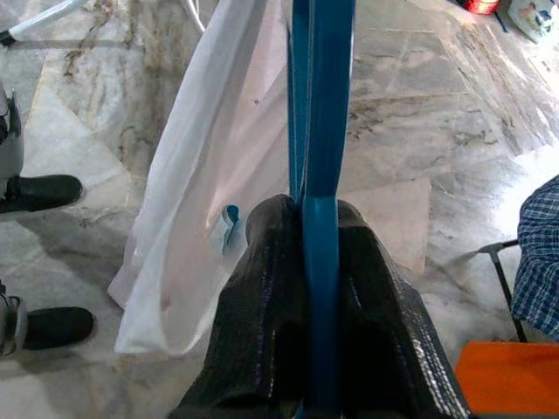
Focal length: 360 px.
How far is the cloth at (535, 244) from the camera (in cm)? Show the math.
Actual size: about 24.9 cm
Opposite edges: (535, 192), (535, 326)
Apparent size = 326 - 192 = 134 px
Distance = focal length * actual size / apparent size = 360 * 24.9 / 134 = 66.9 cm
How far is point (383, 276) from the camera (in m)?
0.06
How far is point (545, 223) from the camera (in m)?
0.63
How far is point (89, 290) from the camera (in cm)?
66.7
